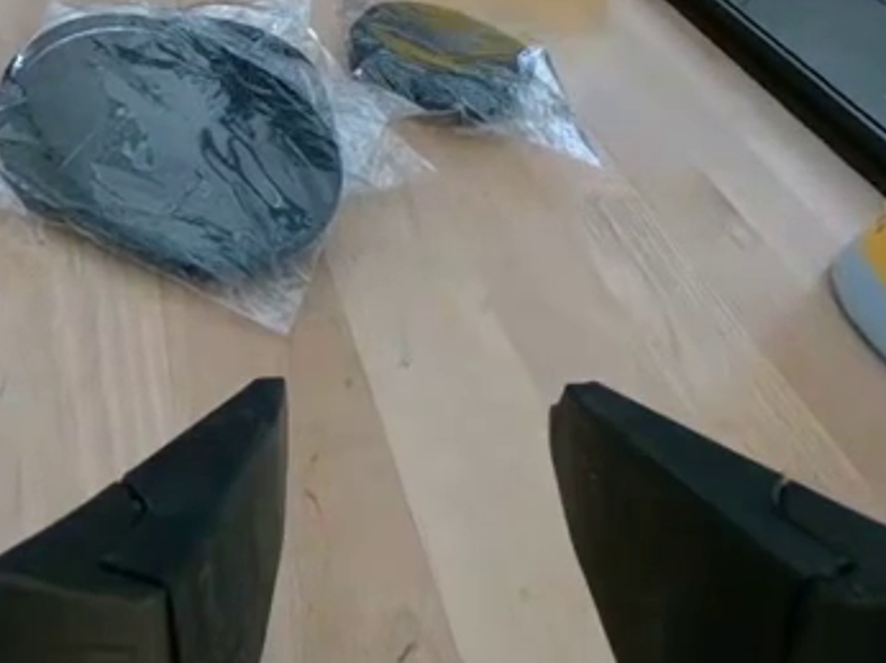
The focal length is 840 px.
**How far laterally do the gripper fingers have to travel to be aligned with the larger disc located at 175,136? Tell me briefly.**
For the larger disc located at 175,136: 2.2 inches left.

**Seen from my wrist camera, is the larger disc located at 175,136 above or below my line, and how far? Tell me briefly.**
0.4 inches up.

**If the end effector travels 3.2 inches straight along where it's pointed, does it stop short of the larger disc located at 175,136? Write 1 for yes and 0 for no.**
1

